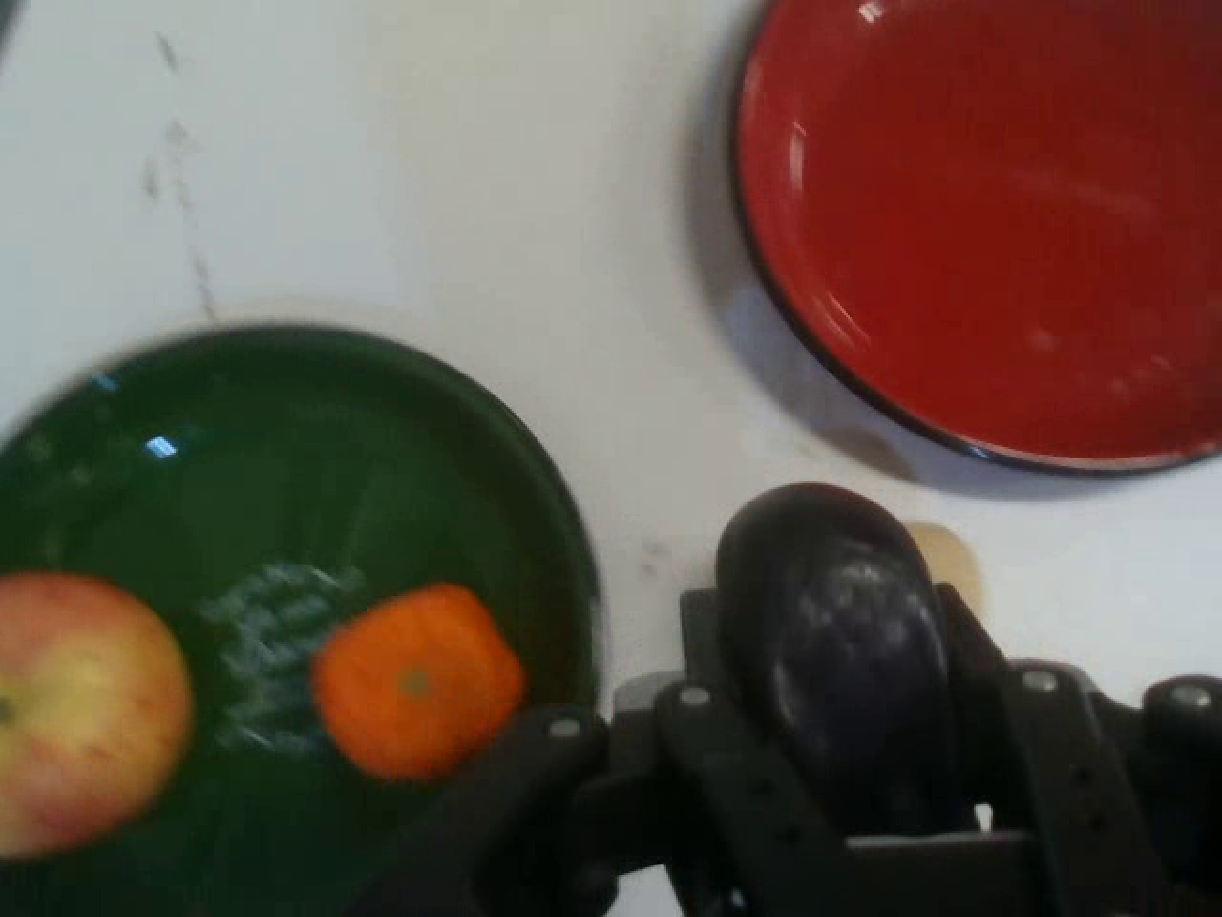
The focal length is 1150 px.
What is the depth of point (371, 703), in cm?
34.0
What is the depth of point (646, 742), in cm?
13.9
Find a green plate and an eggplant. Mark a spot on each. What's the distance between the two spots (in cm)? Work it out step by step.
Green plate: at (212, 423), depth ~ 40.1 cm
Eggplant: at (841, 660), depth ~ 14.8 cm
Difference across the image ~ 17.1 cm
Depth difference = 40.1 - 14.8 = 25.3 cm
Distance = sqrt(difference across the image**2 + depth difference**2) = sqrt(17.1**2 + 25.3**2) = 30.5 cm
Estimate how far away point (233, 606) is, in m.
0.394
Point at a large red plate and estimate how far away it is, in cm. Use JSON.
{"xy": [993, 213], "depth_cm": 42.9}
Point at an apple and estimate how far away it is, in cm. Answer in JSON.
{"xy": [84, 707], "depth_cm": 32.0}
